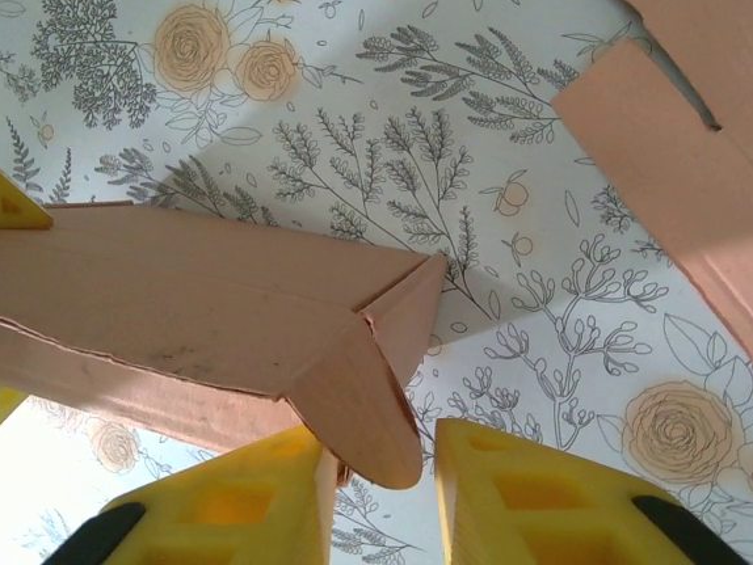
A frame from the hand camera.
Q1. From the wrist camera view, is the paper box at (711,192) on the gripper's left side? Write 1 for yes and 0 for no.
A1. 0

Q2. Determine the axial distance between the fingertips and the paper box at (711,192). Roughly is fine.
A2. Approx. 10 cm.

